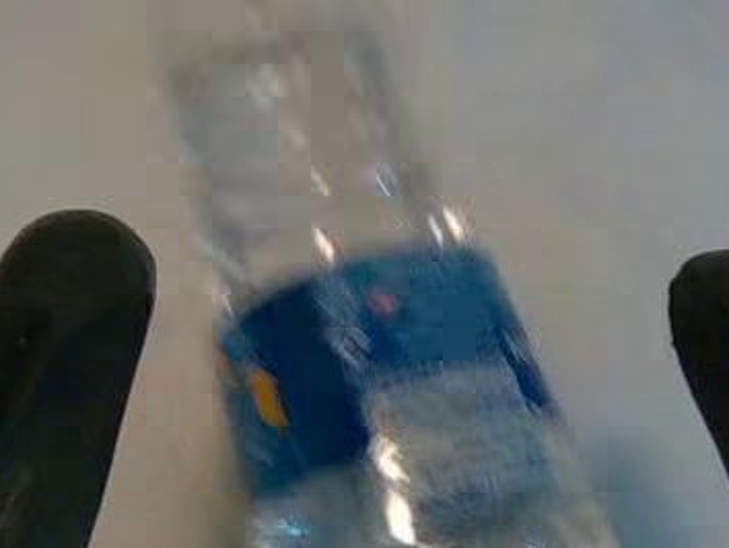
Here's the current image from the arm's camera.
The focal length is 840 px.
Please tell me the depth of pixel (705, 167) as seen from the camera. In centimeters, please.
21.2 centimeters

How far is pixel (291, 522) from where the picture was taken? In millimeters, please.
147 millimeters

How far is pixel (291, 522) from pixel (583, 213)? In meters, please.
0.107 meters

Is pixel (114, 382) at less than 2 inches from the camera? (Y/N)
N

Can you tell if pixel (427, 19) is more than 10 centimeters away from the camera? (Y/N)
Y

